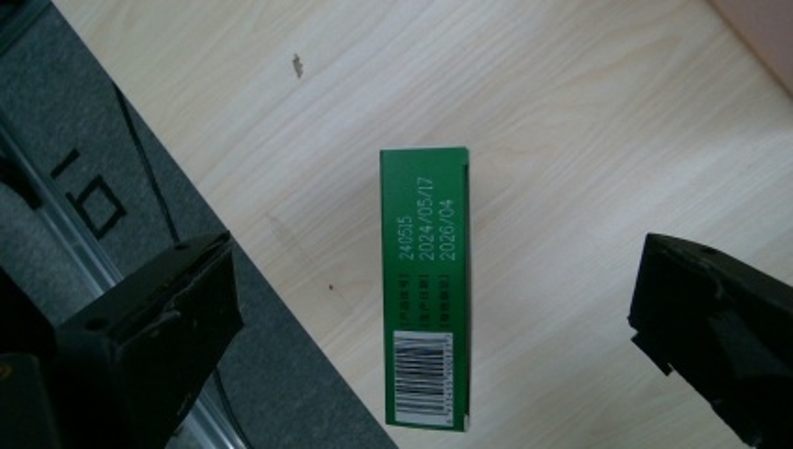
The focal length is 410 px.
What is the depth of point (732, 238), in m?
0.246
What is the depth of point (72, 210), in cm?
101.4
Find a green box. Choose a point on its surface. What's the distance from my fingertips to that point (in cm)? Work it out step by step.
Where the fingertips would meet: at (430, 251), depth ≈ 11.4 cm
Green box: at (421, 173), depth ≈ 12.8 cm
Ahead = object depth − fingertip depth = 12.8 − 11.4 = 1.4 cm
Right of the fingertips ≈ -0.2 cm
Down from the fingertips ≈ -2.4 cm
Straight-line distance = √(ahead² + right² + down²) = √(1.4² + (-0.2)² + (-2.4)²) = 2.8 cm
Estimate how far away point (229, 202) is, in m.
0.289
